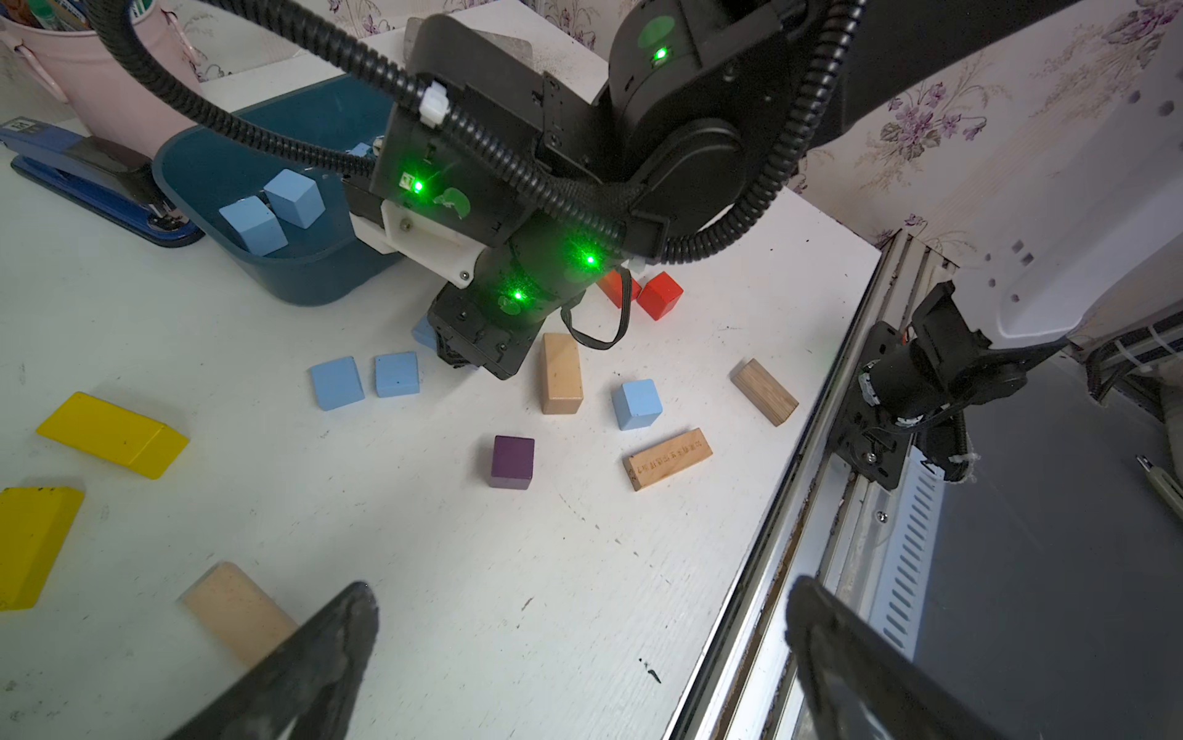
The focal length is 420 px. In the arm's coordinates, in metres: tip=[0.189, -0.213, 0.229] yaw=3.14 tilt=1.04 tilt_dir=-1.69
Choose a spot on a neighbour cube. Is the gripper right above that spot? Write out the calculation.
Neighbour cube: pixel (511, 473)
Spot straight below the gripper: (519, 629)
Gap right in the picture ≈ -0.014 m
Gap up in the picture ≈ 0.088 m
Picture right, in the arm's axes = (cos(yaw), sin(yaw)) = (cos(3.14), sin(3.14)) = (-1.000, 0.002)
Picture up, in the arm's axes = (-sin(yaw), cos(yaw)) = (-0.002, -1.000)
Move = gap right × picture right + gap up × picture up = -0.014 × (-1.000, 0.002) + 0.088 × (-0.002, -1.000) = (0.014, -0.088) m
New position = tip + move = (0.189, -0.213) + (0.014, -0.088) = (0.203, -0.301) m
Distance to move = √(0.014² + (-0.088)²) = 0.089 m
Lined up (within 0.02 m)? 0.089 ≥ 0.02, so no
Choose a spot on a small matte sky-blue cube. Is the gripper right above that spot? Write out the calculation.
Small matte sky-blue cube: pixel (634, 399)
Spot straight below the gripper: (519, 629)
Gap right in the picture ≈ 0.082 m
Gap up in the picture ≈ 0.154 m
Picture right, in the arm's axes = (cos(yaw), sin(yaw)) = (cos(3.14), sin(3.14)) = (-1.000, 0.002)
Picture up, in the arm's axes = (-sin(yaw), cos(yaw)) = (-0.002, -1.000)
Move = gap right × picture right + gap up × picture up = 0.082 × (-1.000, 0.002) + 0.154 × (-0.002, -1.000) = (-0.082, -0.154) m
New position = tip + move = (0.189, -0.213) + (-0.082, -0.154) = (0.107, -0.367) m
Distance to move = √((-0.082)² + (-0.154)²) = 0.174 m
Lined up (within 0.02 m)? 0.174 ≥ 0.02, so no
